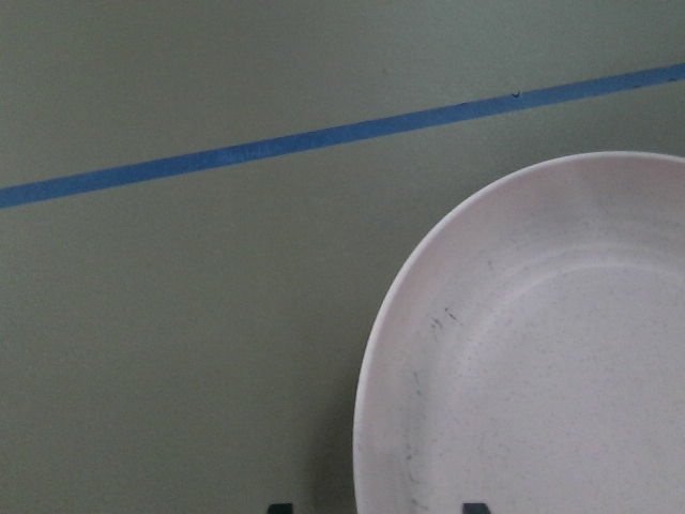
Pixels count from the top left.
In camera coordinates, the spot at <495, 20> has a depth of 26.9 centimetres.
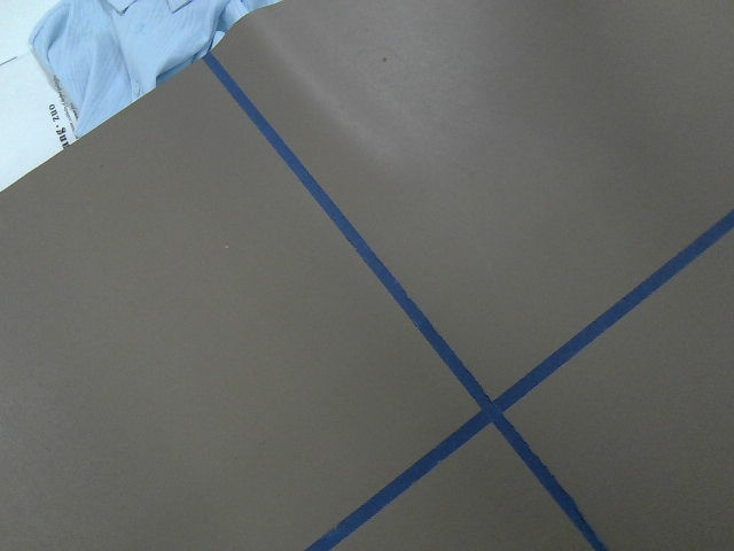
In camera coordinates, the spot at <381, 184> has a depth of 43.1 centimetres.
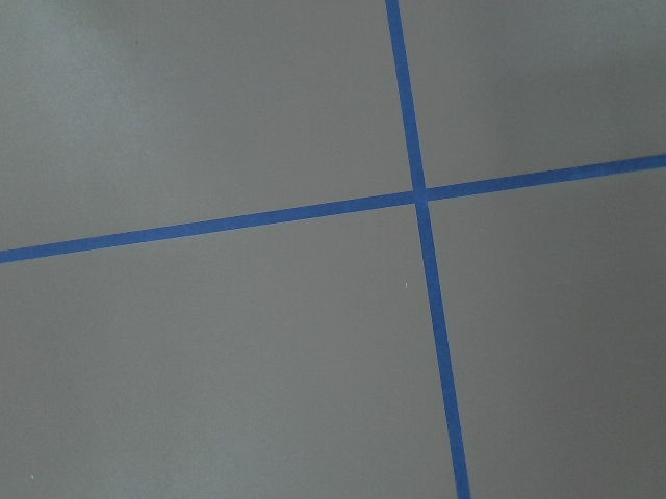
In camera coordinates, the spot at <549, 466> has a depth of 36.2 centimetres.
